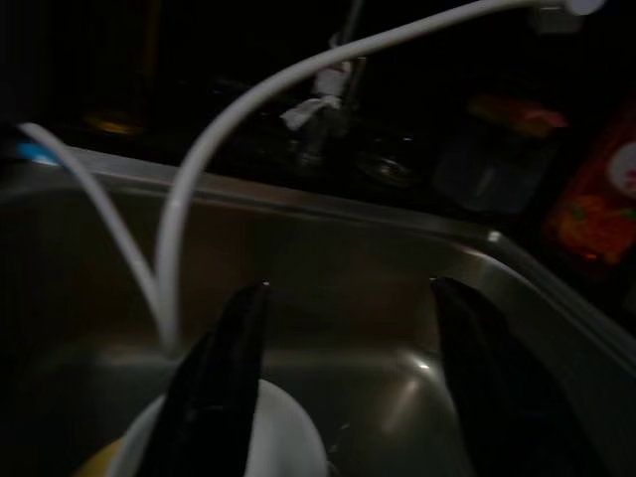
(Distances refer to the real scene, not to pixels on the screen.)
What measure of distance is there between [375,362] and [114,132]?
0.352m

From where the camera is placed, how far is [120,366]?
1.145 feet

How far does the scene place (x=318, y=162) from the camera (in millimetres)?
415

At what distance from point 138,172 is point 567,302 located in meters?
0.419

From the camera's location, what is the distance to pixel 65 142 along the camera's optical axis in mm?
309

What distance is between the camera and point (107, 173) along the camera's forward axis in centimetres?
30.5

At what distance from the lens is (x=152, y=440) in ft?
0.208

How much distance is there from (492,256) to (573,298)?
0.285 feet

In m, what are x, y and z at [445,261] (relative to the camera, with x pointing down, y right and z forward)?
(0.033, 0.143, 0.446)

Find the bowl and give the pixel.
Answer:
(273, 436)

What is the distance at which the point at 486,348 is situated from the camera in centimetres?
7.7

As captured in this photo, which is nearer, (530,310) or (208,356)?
(208,356)

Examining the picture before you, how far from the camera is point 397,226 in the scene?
420 millimetres

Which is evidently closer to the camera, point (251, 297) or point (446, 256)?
point (251, 297)

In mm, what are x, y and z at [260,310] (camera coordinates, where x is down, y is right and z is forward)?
(18, -13, 95)

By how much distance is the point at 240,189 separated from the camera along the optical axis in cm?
35.6

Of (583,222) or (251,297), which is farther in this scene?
(583,222)

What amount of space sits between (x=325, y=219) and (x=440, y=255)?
14.6cm
